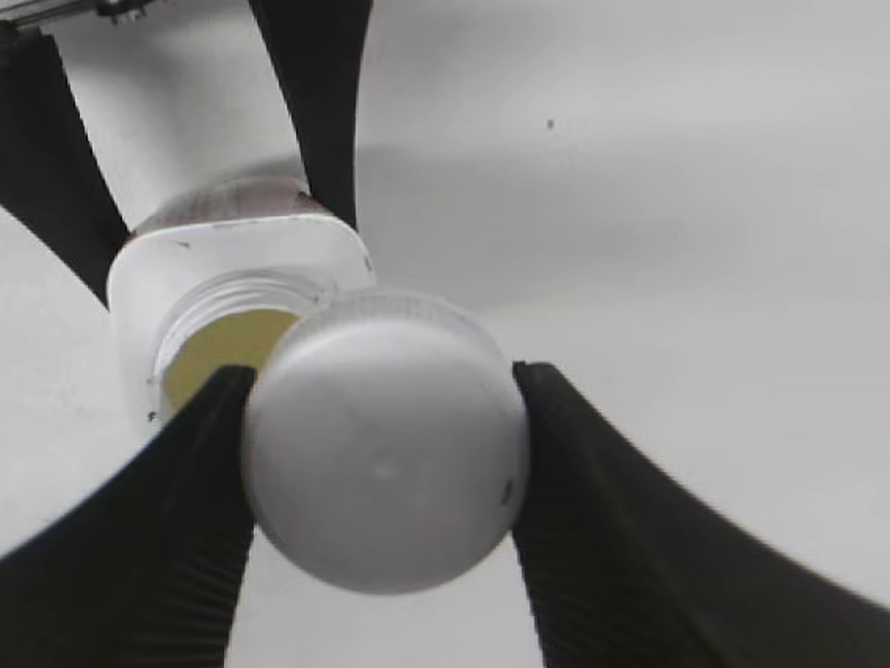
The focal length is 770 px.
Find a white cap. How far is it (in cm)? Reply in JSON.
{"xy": [387, 441], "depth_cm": 10.5}
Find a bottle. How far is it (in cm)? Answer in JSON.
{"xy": [238, 259], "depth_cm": 16.1}
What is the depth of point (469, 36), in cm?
26.1
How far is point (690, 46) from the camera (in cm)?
27.6
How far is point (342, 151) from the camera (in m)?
0.18
